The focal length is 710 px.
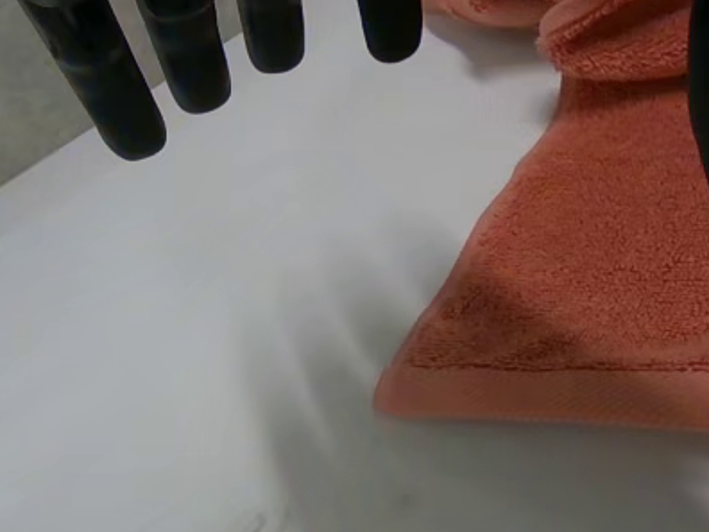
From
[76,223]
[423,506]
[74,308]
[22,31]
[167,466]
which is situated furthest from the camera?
[22,31]

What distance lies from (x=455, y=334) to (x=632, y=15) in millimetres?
138

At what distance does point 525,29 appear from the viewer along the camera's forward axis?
14.92 inches

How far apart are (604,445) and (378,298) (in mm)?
112

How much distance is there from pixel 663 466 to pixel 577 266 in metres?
0.072

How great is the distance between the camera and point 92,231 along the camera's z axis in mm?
463

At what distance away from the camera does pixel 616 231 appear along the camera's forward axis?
219mm

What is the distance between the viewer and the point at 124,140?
0.460 feet

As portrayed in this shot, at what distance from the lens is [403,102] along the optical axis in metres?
0.380

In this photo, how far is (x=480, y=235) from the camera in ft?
0.829

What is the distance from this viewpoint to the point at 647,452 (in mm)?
168

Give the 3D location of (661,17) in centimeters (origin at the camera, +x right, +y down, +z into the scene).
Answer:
(11.2, -9.1, 25.2)

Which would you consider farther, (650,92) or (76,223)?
(76,223)

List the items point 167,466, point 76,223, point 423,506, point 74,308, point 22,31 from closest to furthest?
1. point 423,506
2. point 167,466
3. point 74,308
4. point 76,223
5. point 22,31

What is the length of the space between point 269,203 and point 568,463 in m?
0.230

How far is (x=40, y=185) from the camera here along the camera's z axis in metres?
0.627

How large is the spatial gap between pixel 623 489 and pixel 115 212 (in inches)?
15.30

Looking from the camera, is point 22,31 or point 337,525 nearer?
point 337,525

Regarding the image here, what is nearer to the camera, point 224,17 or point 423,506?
point 423,506

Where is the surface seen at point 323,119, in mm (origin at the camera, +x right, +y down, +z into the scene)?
(-18, -85, 415)

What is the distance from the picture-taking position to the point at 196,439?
256 millimetres

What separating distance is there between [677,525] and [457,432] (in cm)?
6.7

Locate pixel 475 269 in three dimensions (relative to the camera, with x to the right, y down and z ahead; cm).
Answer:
(4.1, 0.1, 23.8)
